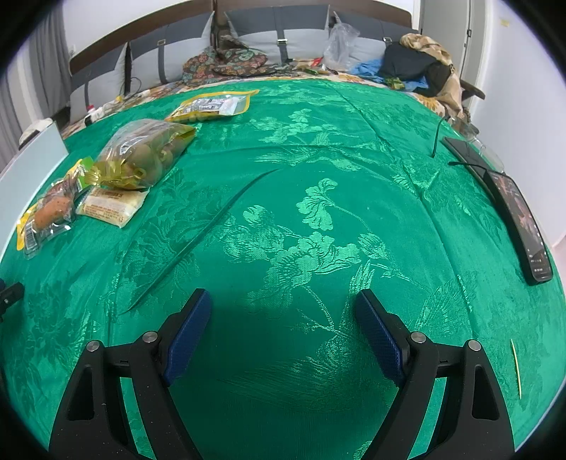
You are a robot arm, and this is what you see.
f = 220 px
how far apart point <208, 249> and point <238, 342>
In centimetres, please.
6.4 cm
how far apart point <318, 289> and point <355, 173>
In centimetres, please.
11.7 cm
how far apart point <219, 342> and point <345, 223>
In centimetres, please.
11.2 cm
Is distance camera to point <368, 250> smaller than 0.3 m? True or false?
true
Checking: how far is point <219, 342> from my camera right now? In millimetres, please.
102 mm
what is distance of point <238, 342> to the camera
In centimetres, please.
10.2 cm
